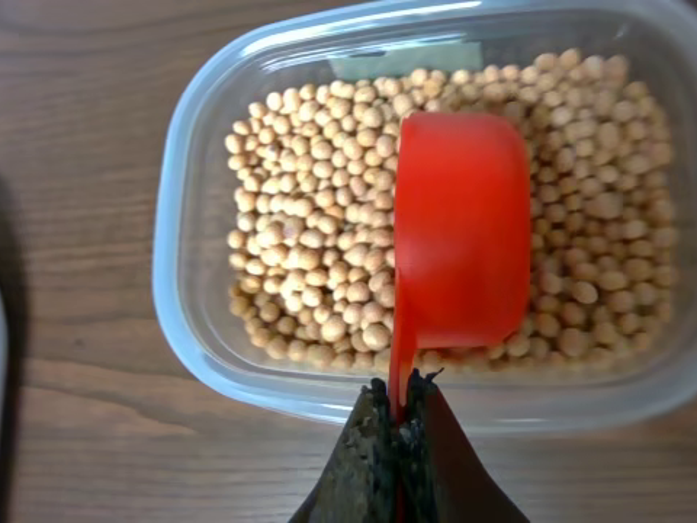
farther from lens, the surface at (514, 419) or the surface at (282, 363): surface at (282, 363)
deeper object, the surface at (265, 23) vs the surface at (42, 26): surface at (42, 26)
depth of the surface at (125, 48) (cm): 26.4
the surface at (160, 260) distance from lens (cm): 14.4
